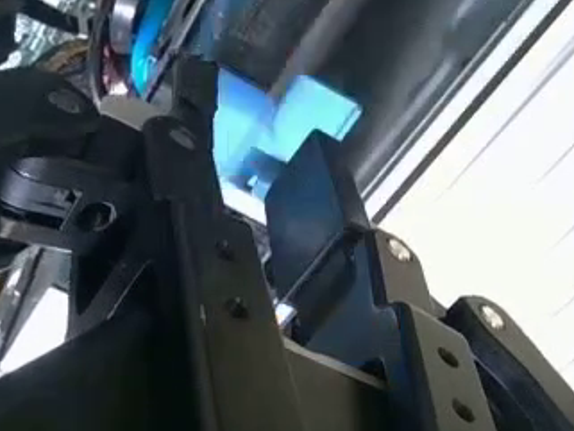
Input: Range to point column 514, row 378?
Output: ~4.3 in
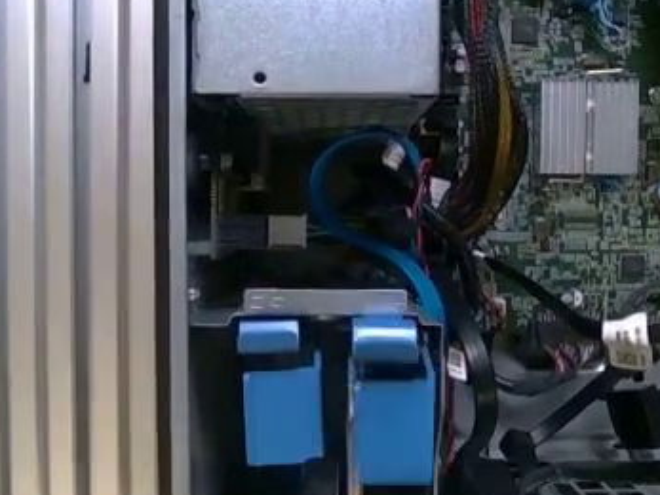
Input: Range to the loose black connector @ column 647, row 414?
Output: ~6.6 in
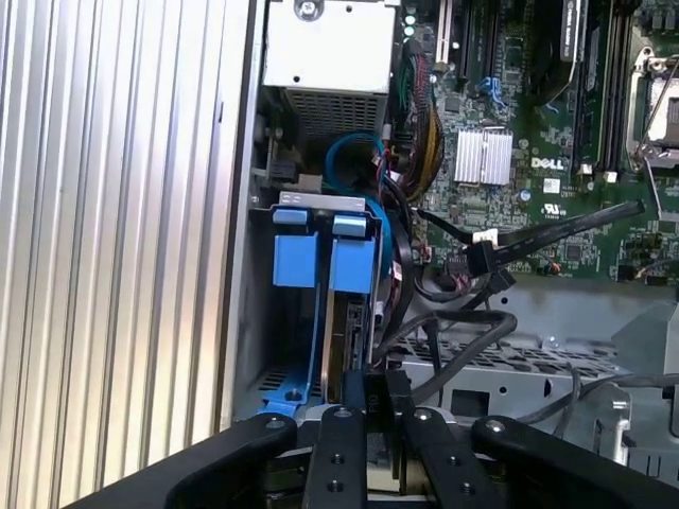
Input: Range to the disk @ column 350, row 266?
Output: ~8.4 in
